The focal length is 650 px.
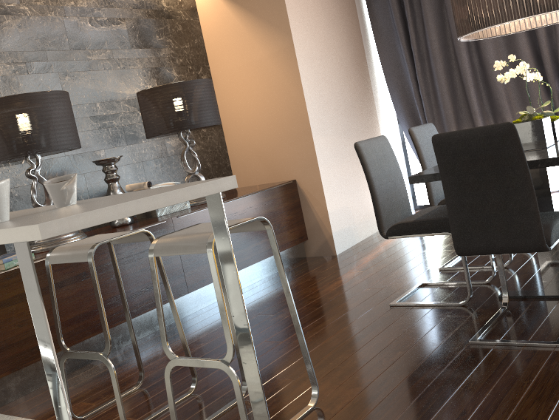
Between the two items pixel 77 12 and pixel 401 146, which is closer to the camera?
pixel 77 12

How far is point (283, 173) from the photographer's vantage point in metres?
5.64

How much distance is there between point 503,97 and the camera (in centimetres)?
596

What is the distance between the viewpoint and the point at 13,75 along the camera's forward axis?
4.44 meters

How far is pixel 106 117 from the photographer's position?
4.99 meters

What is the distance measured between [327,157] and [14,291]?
9.21 ft

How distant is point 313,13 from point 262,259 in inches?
86.5

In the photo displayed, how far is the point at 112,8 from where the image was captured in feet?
16.8

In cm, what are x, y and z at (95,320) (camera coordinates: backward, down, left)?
(-396, 65, 108)

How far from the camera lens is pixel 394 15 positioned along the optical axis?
6.35m

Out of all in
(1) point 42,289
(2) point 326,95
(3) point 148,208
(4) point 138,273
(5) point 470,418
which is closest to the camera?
(3) point 148,208

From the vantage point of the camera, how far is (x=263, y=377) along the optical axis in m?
3.10

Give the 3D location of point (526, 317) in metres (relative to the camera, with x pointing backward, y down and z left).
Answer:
(-3.08, 0.52, -1.19)

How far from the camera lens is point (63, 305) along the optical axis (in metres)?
3.81

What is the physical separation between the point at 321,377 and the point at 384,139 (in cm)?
158

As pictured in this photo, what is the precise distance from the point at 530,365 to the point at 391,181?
1512 mm

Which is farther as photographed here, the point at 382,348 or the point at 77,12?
the point at 77,12

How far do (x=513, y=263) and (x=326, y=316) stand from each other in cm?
126

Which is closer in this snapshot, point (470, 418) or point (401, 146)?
point (470, 418)

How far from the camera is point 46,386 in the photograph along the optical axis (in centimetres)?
371

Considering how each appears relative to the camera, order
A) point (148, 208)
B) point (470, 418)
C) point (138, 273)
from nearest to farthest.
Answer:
point (148, 208) → point (470, 418) → point (138, 273)

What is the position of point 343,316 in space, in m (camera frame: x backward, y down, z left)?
(-3.77, 0.61, -0.37)

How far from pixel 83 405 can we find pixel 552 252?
2443mm
